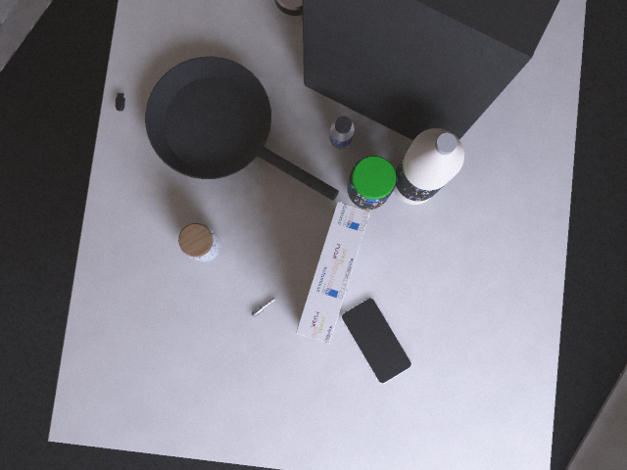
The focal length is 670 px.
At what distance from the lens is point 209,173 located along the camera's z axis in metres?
1.286

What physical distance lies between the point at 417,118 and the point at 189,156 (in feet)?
1.458

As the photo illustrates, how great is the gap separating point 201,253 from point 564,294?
1.220 m

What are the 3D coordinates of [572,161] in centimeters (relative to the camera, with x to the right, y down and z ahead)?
(50.7, -14.5, 132.0)

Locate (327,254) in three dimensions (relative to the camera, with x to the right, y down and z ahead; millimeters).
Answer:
(21, 28, 990)

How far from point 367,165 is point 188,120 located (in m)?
0.376

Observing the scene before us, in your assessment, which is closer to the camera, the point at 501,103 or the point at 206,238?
the point at 206,238

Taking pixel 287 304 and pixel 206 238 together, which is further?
pixel 287 304

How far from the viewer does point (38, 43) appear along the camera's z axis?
6.687ft

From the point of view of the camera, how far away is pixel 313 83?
4.248ft

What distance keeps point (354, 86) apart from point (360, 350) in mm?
485

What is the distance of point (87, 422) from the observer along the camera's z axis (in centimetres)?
125.7

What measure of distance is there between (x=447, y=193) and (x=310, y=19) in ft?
1.529

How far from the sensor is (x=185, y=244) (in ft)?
3.897

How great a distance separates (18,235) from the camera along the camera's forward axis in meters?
1.972

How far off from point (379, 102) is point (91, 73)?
3.808ft

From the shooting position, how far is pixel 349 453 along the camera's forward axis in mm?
1254

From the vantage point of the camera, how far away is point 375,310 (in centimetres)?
127.6

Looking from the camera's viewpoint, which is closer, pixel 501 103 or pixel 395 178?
pixel 395 178

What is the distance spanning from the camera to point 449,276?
1293 mm

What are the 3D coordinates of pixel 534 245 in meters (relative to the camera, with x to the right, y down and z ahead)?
(0.426, 0.020, 1.301)
